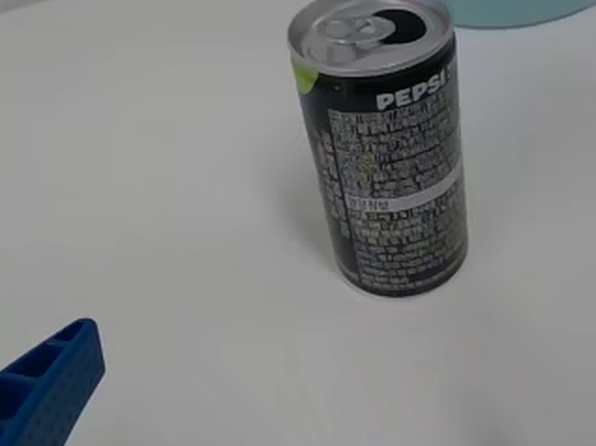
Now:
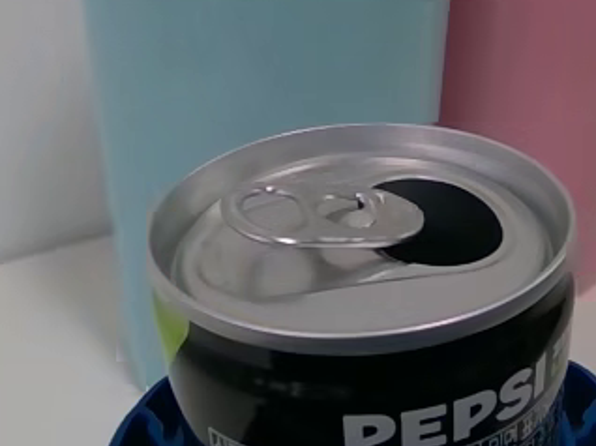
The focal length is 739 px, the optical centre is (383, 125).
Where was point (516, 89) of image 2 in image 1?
out of view
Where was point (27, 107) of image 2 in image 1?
out of view
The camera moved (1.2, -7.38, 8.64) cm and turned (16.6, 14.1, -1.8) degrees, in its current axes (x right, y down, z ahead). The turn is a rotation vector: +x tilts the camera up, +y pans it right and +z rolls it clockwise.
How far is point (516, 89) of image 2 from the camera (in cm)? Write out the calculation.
In image 1: out of view, so can't triangulate
Depth by eye ~ 37.3 cm
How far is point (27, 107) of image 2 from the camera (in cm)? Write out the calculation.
In image 1: out of view, so can't triangulate
Depth by eye ~ 42.8 cm
